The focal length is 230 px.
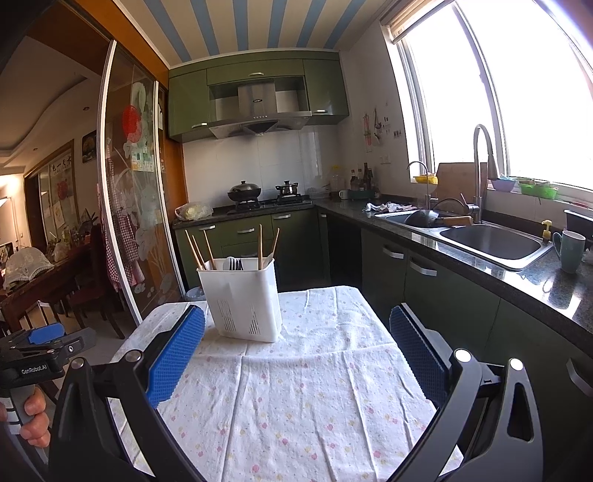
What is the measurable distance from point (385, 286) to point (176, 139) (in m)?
2.26

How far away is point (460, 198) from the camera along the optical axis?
914mm

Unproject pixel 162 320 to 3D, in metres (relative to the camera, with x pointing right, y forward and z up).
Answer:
(-0.353, 0.516, -0.200)

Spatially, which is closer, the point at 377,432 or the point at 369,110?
the point at 377,432

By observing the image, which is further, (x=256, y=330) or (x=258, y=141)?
(x=258, y=141)

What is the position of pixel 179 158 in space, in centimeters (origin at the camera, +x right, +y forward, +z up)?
(-123.4, 212.4, 93.2)

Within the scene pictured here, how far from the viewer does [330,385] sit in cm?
30.2

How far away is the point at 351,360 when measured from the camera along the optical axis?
1.127 feet

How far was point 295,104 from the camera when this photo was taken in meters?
2.19

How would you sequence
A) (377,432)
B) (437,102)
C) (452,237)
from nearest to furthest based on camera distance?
(377,432)
(452,237)
(437,102)

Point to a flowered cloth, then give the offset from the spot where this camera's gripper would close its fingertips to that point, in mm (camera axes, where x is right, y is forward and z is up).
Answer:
[296, 389], offset (3, 172, -185)

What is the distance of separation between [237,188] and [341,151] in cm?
123.8

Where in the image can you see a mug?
(569, 250)

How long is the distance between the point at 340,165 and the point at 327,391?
247.0cm

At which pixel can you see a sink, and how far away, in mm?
(489, 241), 691 mm

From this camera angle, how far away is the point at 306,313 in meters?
0.51

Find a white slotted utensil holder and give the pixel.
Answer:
(242, 298)

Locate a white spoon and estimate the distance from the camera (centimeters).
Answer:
(229, 261), 43.9 centimeters

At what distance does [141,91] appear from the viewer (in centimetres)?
117.2

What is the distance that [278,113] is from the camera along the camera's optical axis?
5.894 ft

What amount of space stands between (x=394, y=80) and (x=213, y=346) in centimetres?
188.1

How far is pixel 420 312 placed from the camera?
671mm
